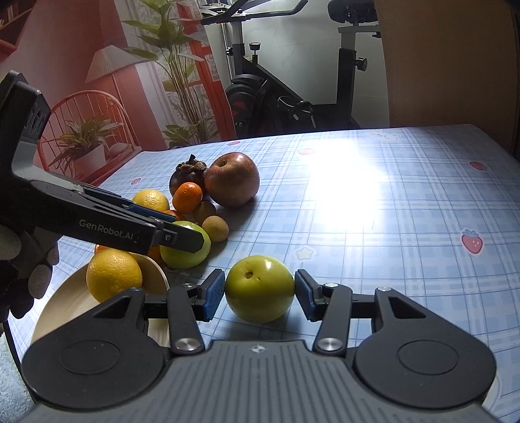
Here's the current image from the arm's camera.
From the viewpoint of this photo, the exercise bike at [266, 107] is 113.2 cm away.
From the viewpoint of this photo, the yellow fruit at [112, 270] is 18.0 cm away.
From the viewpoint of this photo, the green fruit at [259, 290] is 12.2 cm away.
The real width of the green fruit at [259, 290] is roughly 3.8 cm.
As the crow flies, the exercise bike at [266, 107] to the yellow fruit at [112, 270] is 113.5 cm.
